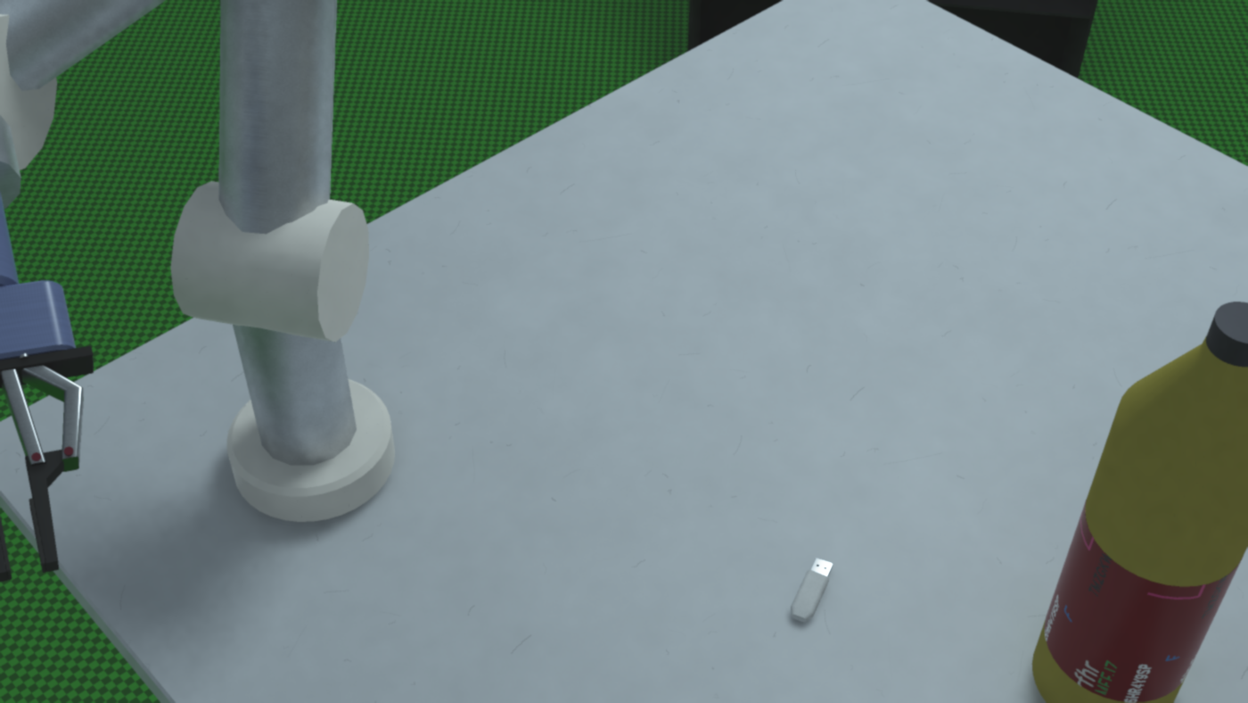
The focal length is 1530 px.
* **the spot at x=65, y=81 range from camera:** 119.4 inches
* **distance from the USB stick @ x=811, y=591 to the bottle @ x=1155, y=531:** 10.3 inches
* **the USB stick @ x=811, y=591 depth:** 39.6 inches
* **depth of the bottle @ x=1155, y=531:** 31.8 inches
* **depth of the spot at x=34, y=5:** 32.0 inches
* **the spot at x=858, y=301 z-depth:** 47.8 inches
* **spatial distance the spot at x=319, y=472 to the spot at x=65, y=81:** 89.5 inches
